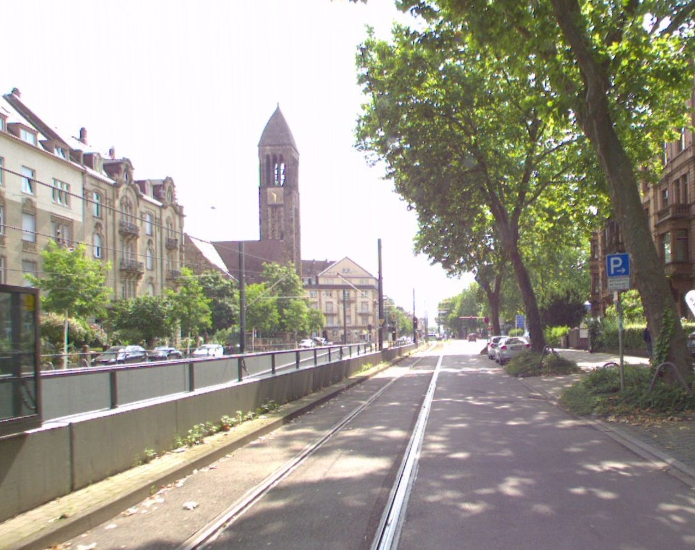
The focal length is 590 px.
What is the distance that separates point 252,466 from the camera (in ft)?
23.9

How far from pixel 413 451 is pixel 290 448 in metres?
1.81

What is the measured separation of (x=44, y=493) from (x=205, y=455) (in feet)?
7.22

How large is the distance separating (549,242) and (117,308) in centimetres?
3658

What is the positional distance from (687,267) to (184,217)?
2168 inches

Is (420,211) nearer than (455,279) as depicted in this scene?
Yes

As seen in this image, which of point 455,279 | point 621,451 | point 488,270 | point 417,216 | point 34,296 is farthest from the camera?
point 455,279

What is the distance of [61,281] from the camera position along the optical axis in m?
35.9

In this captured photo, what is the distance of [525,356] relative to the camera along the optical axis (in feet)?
82.2

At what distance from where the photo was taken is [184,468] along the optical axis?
680cm

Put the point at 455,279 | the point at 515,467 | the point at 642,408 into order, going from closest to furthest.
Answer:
the point at 515,467, the point at 642,408, the point at 455,279

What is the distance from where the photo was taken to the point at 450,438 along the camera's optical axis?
843cm

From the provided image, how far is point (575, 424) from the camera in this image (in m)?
9.37

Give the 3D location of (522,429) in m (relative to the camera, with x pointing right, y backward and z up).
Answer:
(2.89, -9.13, -2.48)

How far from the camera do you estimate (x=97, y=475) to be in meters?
6.16

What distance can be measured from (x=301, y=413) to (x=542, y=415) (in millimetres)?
4806

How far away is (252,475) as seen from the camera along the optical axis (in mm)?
6746

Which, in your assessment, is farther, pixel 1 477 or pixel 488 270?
pixel 488 270

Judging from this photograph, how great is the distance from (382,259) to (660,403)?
978 inches

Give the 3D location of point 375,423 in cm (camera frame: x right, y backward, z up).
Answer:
(56, -1038, -261)

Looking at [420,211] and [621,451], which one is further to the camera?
[420,211]

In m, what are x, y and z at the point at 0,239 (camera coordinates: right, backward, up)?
(-23.17, -45.35, 2.13)

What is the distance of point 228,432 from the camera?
932cm
